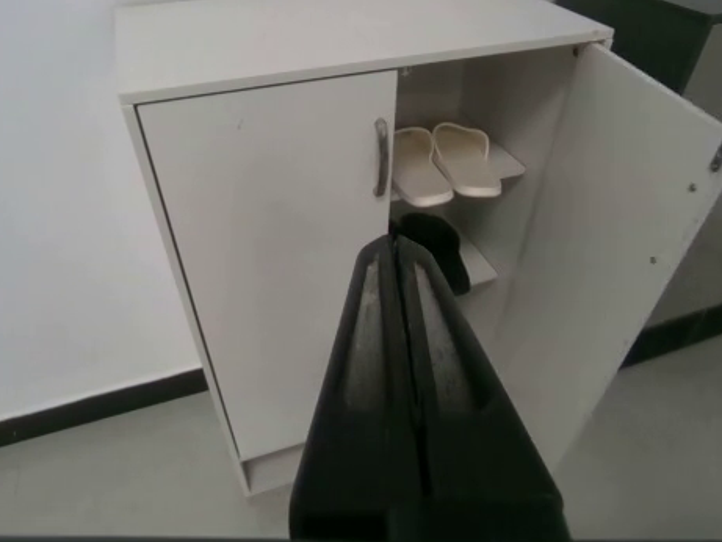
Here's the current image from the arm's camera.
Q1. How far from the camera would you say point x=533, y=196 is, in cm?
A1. 78.1 cm

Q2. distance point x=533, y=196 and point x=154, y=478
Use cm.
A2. 90.1 cm

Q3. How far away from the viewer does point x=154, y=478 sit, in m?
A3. 1.019 m

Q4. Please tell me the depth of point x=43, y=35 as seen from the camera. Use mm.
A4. 641 mm

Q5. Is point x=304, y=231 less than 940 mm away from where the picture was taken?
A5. Yes

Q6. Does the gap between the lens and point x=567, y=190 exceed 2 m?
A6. No

